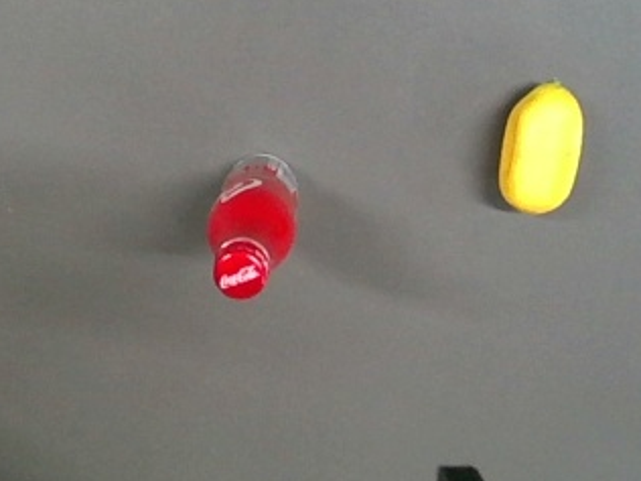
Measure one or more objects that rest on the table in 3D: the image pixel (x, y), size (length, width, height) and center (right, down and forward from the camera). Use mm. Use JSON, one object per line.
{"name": "red soda bottle", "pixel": [252, 222], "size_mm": [48, 44, 181], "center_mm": [-39, -20, 472]}

